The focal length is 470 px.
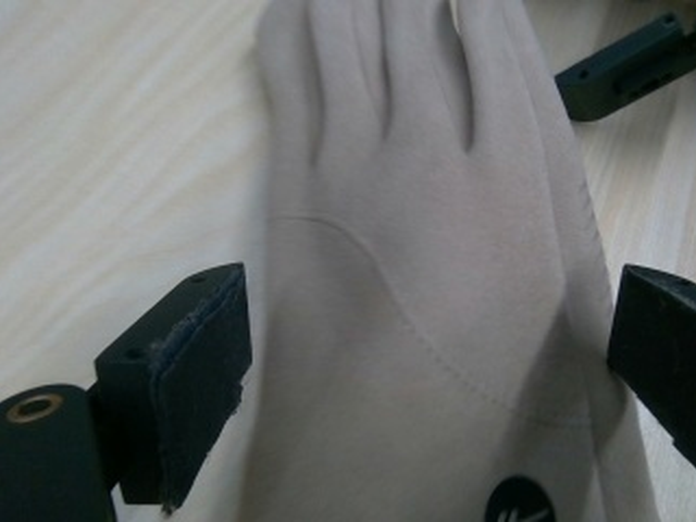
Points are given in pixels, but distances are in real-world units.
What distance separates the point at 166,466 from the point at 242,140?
11.7 centimetres

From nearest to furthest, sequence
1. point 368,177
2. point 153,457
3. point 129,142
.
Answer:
point 153,457, point 368,177, point 129,142

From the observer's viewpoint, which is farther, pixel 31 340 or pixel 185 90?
pixel 185 90

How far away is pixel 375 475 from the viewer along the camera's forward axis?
9.5 centimetres

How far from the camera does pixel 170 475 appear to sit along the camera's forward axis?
69 mm

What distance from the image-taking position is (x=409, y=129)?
14.5cm

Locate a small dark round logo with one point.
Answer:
[520, 501]

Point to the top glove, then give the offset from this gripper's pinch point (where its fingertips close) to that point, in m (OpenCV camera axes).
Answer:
(418,270), offset (-0.002, -0.005, 0.005)

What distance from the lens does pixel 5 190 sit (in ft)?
0.492

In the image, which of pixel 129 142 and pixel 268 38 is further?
pixel 268 38

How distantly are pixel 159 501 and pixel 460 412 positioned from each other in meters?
0.058

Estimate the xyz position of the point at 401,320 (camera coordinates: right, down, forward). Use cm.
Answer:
(1.3, 1.4, 11.1)

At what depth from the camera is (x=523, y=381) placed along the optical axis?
98 mm

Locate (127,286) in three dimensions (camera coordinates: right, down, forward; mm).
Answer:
(-61, 7, 137)

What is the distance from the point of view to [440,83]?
0.515 ft

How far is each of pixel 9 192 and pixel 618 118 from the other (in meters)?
0.209

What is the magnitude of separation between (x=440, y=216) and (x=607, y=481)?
0.072 meters

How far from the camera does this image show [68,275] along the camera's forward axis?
0.138 meters

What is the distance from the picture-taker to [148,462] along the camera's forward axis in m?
0.068
